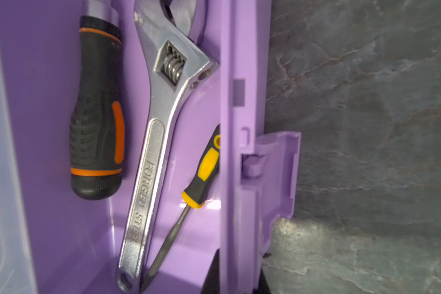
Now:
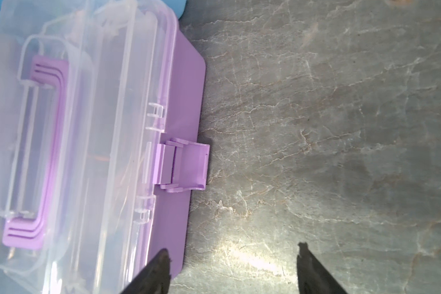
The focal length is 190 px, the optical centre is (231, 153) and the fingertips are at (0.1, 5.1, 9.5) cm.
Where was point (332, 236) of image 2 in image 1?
[331, 211]
